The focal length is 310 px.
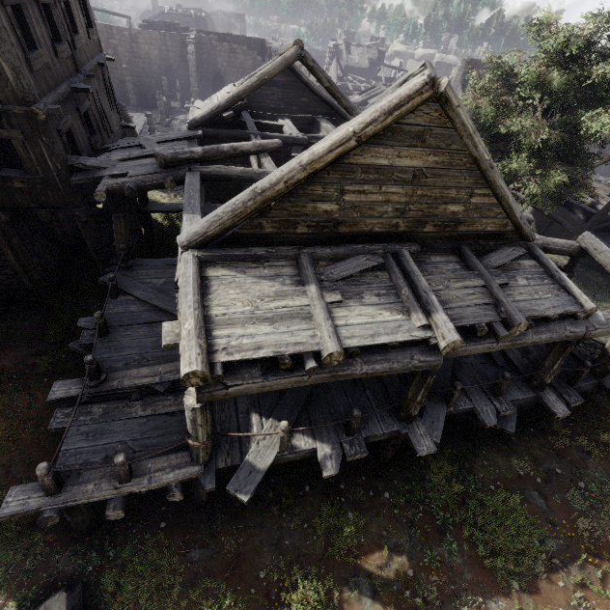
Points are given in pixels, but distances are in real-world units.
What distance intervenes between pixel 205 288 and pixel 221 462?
3.47 metres

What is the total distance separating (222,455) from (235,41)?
5228 centimetres

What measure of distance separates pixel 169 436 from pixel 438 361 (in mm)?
5609

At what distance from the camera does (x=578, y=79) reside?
14293 mm

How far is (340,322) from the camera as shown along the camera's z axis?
557 centimetres

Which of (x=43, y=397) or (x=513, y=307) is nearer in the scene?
(x=513, y=307)

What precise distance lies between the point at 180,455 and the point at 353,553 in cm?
426

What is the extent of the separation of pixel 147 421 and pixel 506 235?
957cm

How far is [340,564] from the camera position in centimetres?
649

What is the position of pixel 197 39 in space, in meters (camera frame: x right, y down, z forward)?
(-11.50, -28.39, 32.89)

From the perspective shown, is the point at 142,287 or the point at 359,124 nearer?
the point at 359,124

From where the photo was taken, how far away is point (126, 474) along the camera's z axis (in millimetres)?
5367

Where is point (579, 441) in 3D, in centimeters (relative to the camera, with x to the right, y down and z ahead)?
(789, 392, 893)

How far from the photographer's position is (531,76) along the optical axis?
48.6ft

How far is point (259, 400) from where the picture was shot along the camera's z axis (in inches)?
282

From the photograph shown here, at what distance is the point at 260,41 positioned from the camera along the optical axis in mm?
41676

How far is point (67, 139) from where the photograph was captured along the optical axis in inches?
364

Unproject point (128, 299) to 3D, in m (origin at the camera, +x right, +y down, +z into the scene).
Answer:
(-5.22, -0.16, 9.11)

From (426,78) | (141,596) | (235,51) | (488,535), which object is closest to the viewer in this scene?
(426,78)

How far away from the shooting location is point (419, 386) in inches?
254

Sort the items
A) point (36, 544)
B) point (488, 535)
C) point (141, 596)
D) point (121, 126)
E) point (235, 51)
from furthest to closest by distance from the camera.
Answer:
1. point (235, 51)
2. point (121, 126)
3. point (488, 535)
4. point (36, 544)
5. point (141, 596)

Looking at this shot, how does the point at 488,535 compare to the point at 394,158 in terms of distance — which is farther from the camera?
the point at 488,535

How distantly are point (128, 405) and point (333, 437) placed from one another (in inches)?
180
